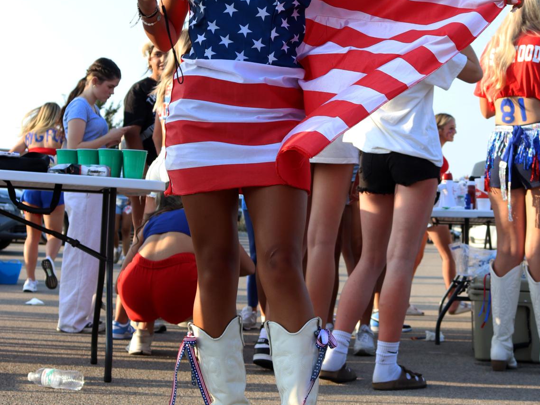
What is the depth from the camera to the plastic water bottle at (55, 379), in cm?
451.6
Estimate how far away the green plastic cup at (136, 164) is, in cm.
533.2
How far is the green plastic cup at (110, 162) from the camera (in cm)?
529.7
